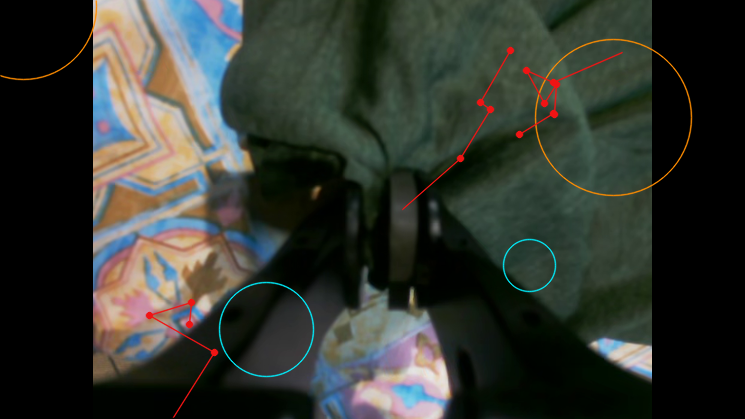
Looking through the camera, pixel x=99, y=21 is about 4.9 in away.
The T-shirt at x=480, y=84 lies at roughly 4.7 in from the camera.
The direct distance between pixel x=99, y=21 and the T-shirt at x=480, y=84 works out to 5.6 in.
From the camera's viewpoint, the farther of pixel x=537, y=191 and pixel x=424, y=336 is pixel x=424, y=336.
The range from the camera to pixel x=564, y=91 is 4.7 in.
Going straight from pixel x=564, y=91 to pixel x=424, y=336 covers 4.5 in.
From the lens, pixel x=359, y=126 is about 4.6 in away.
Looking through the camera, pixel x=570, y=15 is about 4.8 in away.
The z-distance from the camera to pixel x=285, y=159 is 4.7 in.
